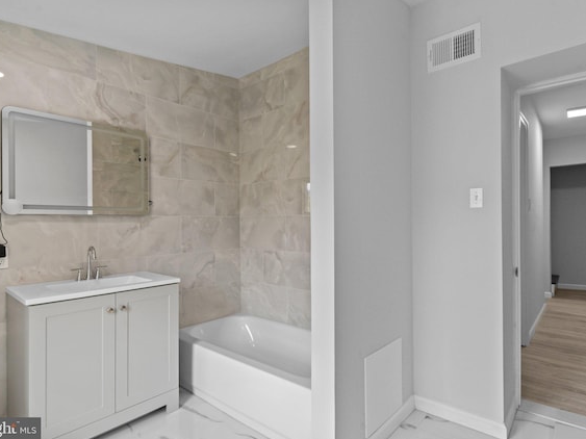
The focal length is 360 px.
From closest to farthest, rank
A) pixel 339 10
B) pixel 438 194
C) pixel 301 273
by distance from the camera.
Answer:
pixel 339 10 → pixel 438 194 → pixel 301 273

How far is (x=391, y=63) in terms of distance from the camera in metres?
2.14

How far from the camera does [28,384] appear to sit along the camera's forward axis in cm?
186

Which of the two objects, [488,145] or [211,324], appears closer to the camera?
[488,145]

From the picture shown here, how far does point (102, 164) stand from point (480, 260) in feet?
8.40

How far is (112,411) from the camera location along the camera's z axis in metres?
2.14

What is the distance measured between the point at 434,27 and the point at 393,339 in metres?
1.91

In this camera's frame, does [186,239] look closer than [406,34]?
No

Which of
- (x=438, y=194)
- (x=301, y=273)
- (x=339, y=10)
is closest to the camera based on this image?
(x=339, y=10)

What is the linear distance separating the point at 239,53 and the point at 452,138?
1.77m

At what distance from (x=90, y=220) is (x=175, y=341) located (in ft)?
3.40

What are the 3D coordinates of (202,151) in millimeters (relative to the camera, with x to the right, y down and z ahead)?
(-786, -593, 3186)

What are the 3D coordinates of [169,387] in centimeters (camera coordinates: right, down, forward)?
(-81, 110, 239)

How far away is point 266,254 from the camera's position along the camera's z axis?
10.6 feet

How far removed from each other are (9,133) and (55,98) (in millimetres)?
368

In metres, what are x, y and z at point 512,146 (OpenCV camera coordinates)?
(1.36, -0.45, 2.21)

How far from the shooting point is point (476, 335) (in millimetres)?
2063

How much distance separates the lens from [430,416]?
7.23 ft

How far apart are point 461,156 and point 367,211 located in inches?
27.5

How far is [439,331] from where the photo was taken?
221 centimetres

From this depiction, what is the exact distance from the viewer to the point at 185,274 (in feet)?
10.1

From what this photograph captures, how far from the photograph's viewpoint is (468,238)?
209 cm

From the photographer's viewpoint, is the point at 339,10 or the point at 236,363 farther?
the point at 236,363
